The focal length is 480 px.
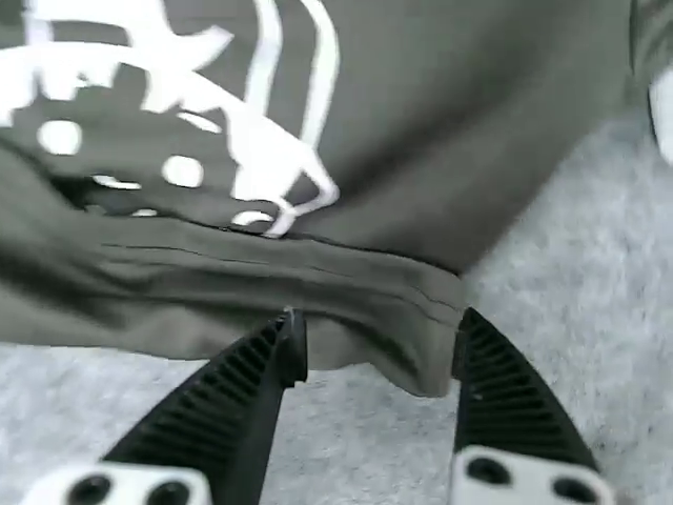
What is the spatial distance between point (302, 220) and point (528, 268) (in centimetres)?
10.1

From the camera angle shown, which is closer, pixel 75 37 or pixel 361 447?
pixel 75 37

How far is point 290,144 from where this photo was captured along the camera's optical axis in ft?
0.536

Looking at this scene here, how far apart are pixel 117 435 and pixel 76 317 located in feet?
0.193

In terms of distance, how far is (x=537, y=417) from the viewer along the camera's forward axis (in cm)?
8.9

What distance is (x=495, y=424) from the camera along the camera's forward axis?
0.284 ft

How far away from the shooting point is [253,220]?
17.3 cm

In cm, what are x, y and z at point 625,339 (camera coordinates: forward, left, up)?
(21.6, -13.6, -4.2)

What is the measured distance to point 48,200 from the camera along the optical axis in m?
0.168

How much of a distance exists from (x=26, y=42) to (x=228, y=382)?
0.143m

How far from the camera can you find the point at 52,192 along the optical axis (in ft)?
0.549

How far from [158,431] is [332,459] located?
0.136m

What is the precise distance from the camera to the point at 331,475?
0.674ft

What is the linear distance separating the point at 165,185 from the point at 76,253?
39mm

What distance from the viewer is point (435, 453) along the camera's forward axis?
0.211m

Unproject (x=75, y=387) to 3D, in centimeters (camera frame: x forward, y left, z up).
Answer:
(18.8, 9.7, -5.5)

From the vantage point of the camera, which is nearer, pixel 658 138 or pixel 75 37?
pixel 75 37

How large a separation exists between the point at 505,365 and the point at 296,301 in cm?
9.0

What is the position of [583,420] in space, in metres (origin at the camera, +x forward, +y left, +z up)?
(0.218, -0.118, -0.079)

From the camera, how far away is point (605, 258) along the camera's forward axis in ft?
0.685
